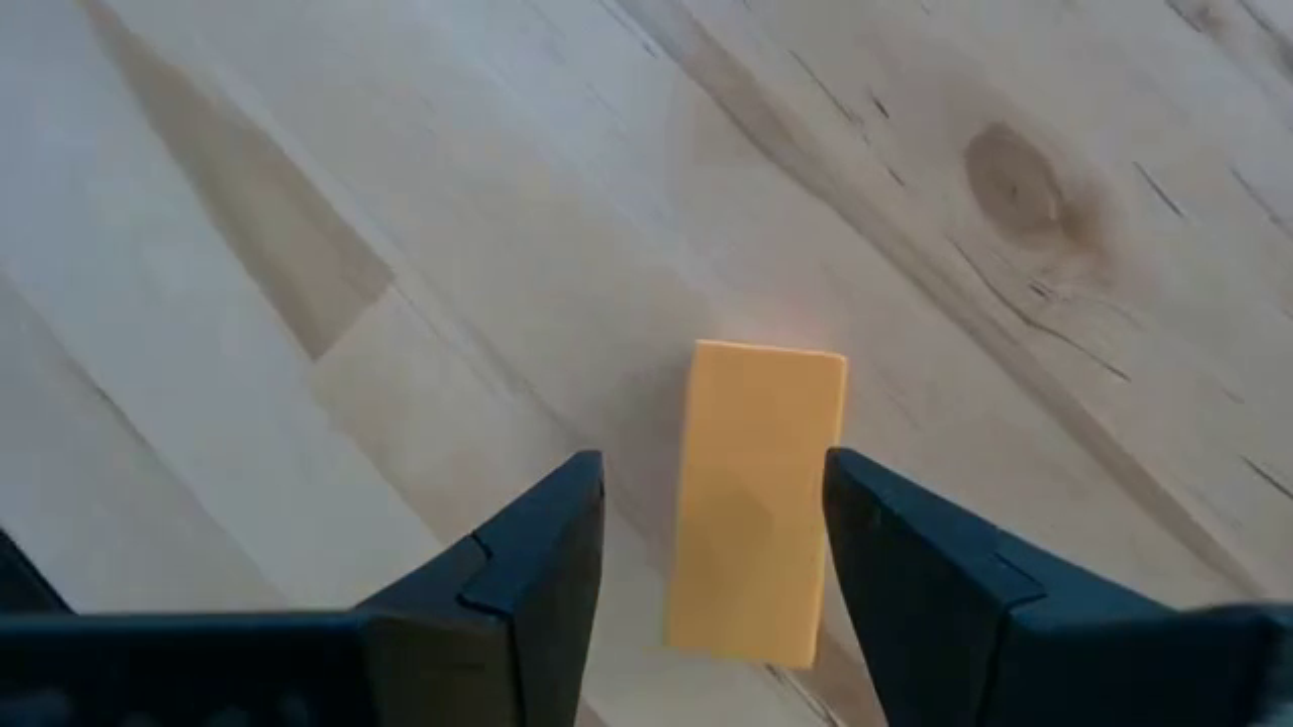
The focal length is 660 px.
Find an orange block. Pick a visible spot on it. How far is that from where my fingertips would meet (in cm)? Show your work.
Where the fingertips would meet: at (722, 478), depth ≈ 10.9 cm
Orange block: at (764, 392), depth ≈ 12.4 cm
Ahead = object depth − fingertip depth = 12.4 − 10.9 = 1.5 cm
Right of the fingertips ≈ 0.9 cm
Down from the fingertips ≈ -1.4 cm
Straight-line distance = √(ahead² + right² + down²) = √(1.5² + 0.9² + (-1.4)²) = 2.2 cm
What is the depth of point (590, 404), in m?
0.159
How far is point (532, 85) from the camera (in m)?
0.158
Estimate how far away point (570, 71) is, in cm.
15.6
